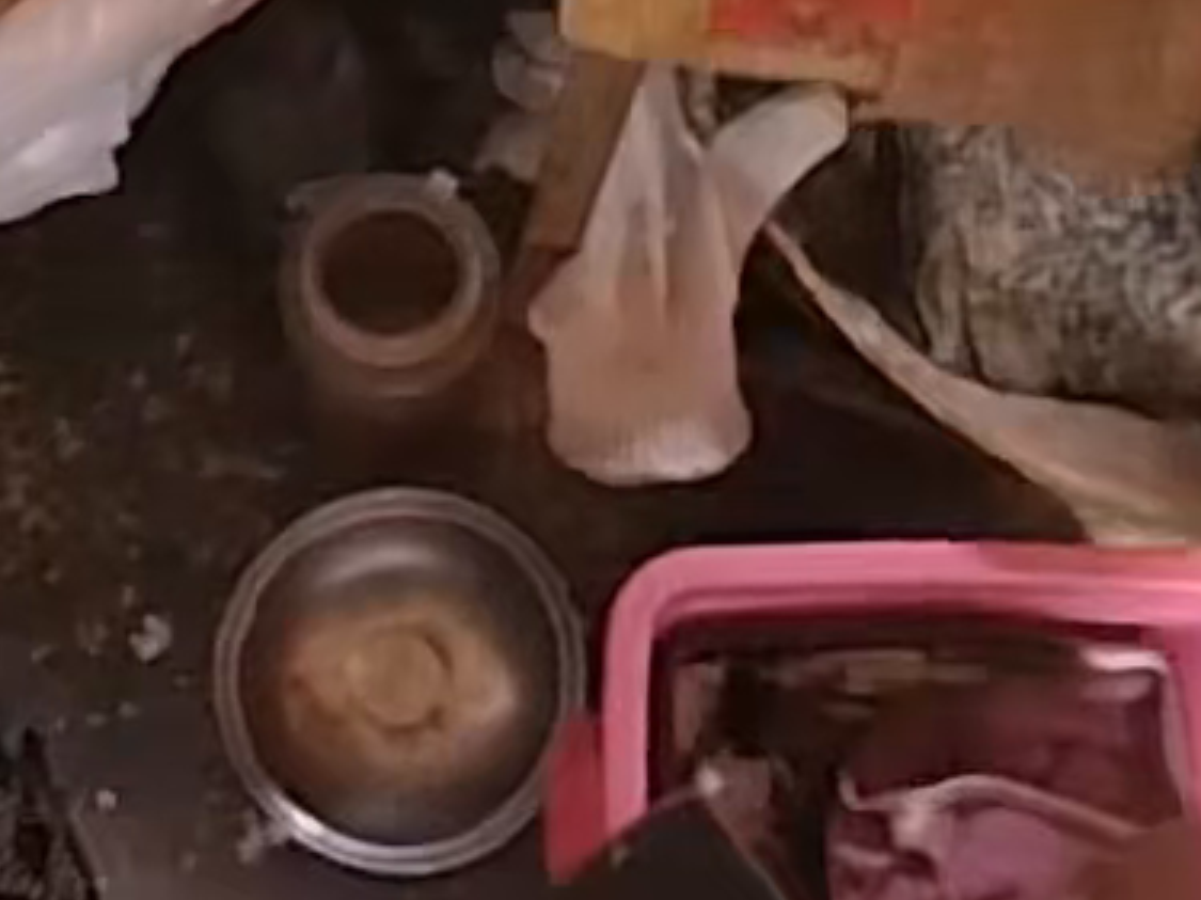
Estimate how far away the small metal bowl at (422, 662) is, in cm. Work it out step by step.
Edge pixels: (398, 489), (398, 880)
Real size ≈ 16.4 cm
Apparent size = 880 - 489 = 391 px
Focal length ≈ 2070 px
Distance = focal length · real size / apparent size = 2070 · 16.4 / 391 = 86.8 cm
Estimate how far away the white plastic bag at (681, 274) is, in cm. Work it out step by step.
Edge pixels: (773, 94), (646, 487)
Real size ≈ 15.9 cm
Apparent size = √((773 - 646)² + (487 - 94)²) = 413 px
Distance = focal length · real size / apparent size = 2070 · 15.9 / 413 = 79.7 cm
